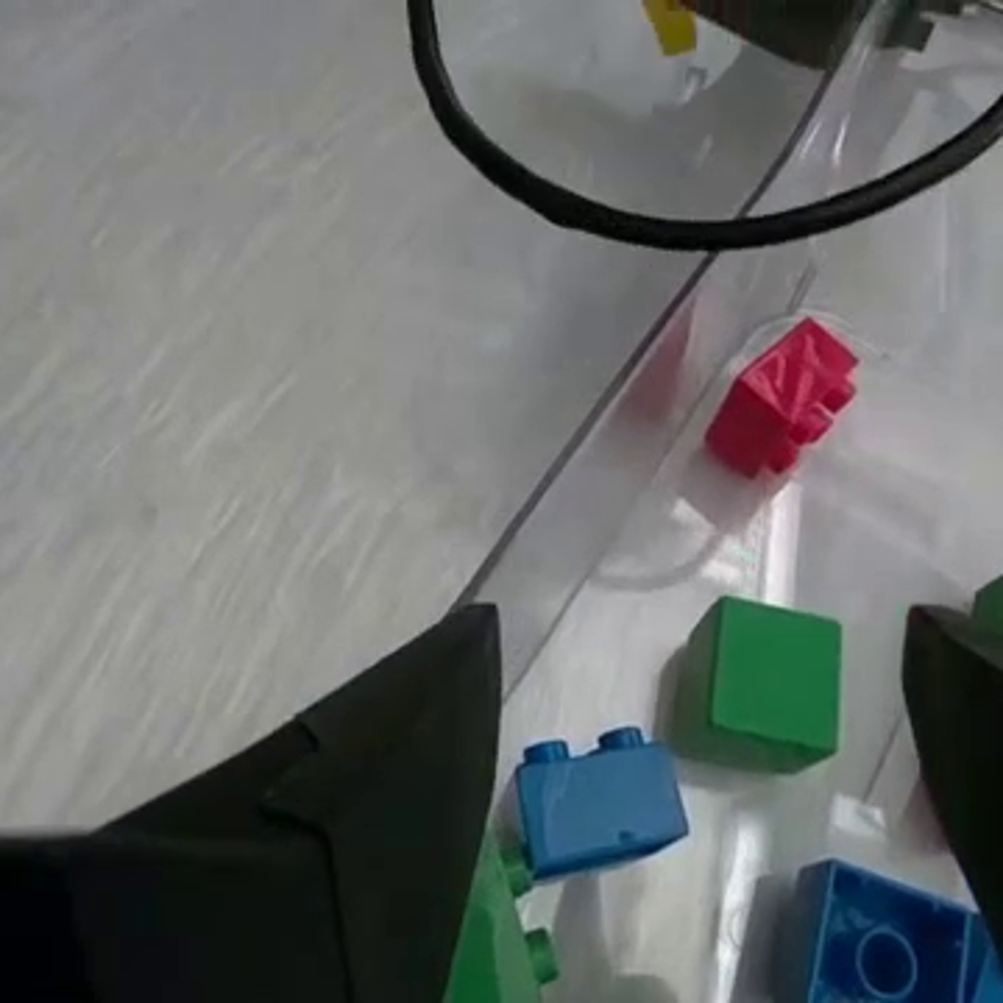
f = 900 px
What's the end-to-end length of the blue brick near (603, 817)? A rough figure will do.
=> I'd guess 3 cm.
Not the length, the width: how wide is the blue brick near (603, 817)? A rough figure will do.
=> Somewhere near 2 cm.
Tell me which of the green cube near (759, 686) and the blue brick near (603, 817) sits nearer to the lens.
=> It looks like the blue brick is nearer.
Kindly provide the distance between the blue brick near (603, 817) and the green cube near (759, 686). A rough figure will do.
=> Around 5 cm, point to point.
